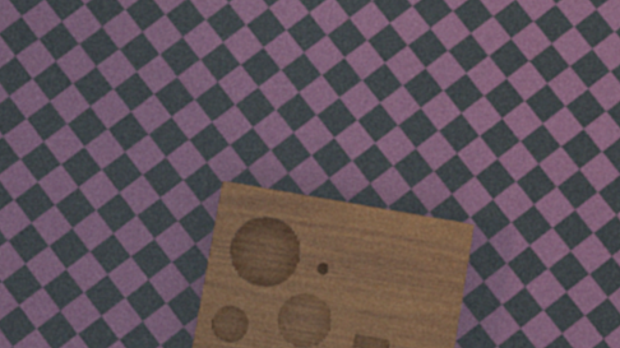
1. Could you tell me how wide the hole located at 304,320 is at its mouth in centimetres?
2.8 centimetres.
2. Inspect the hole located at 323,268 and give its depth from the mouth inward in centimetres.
0.3 centimetres.
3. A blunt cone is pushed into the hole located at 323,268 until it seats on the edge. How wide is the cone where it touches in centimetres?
0.6 centimetres.
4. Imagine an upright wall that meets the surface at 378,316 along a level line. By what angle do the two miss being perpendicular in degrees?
0 deg.
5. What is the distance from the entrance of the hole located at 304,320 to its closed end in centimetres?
0.4 centimetres.
